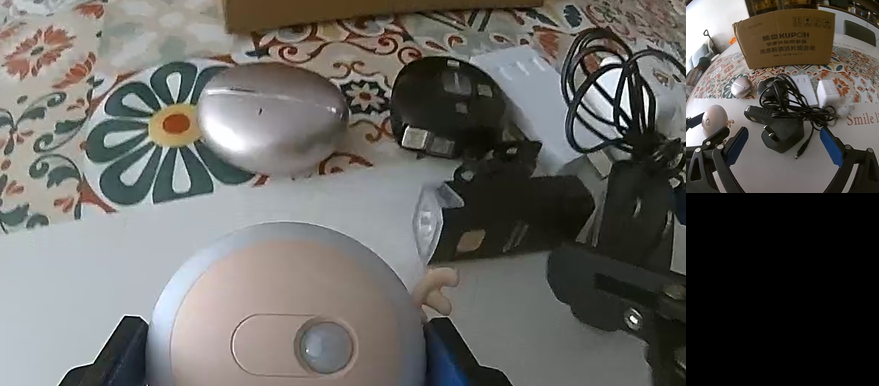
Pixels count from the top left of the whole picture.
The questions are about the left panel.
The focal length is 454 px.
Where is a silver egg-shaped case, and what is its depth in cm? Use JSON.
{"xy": [272, 130], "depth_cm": 16.8}
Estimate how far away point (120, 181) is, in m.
0.186
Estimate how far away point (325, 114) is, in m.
0.172
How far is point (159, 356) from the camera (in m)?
0.097
